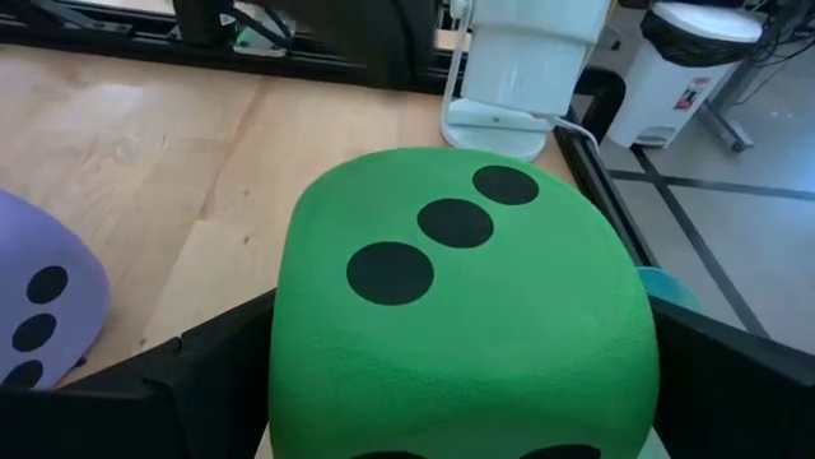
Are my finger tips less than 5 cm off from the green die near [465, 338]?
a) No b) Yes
b) Yes
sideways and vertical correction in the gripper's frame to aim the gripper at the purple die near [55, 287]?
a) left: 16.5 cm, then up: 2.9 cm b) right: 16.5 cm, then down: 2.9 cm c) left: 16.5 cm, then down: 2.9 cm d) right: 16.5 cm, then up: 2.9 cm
c) left: 16.5 cm, then down: 2.9 cm
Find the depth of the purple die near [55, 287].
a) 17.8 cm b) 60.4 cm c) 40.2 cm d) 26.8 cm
a) 17.8 cm
